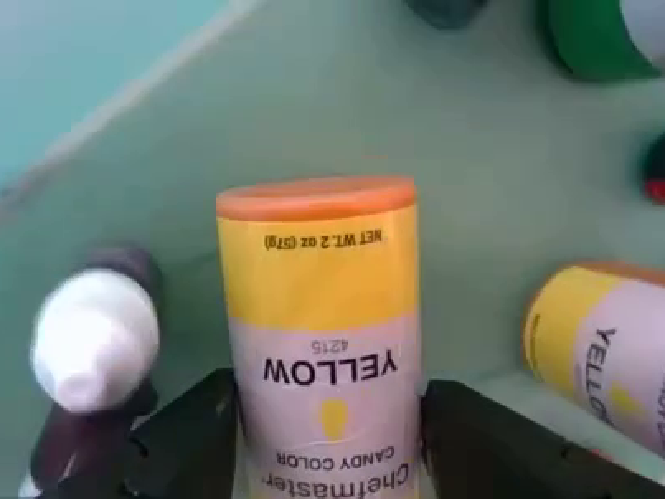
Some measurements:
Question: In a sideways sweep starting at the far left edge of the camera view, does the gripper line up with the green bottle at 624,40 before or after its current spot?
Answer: after

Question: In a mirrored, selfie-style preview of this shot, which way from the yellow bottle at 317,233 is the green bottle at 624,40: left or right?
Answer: left

